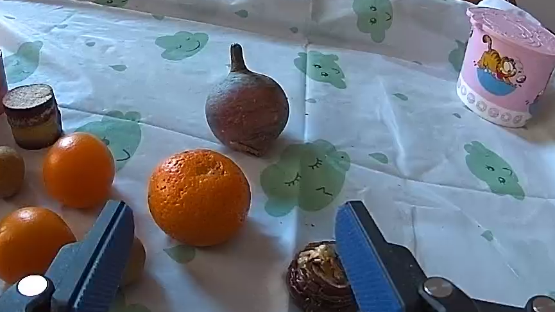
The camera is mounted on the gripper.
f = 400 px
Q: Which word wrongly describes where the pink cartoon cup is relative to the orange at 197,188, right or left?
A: left
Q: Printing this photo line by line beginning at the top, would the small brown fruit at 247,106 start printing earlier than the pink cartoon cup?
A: no
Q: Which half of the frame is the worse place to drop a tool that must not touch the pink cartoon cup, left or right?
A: right
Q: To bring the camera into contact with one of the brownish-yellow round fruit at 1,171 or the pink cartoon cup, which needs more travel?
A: the pink cartoon cup
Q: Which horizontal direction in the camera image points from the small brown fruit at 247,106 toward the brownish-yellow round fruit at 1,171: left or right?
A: left
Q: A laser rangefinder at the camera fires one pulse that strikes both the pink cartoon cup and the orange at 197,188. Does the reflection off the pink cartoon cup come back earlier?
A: no
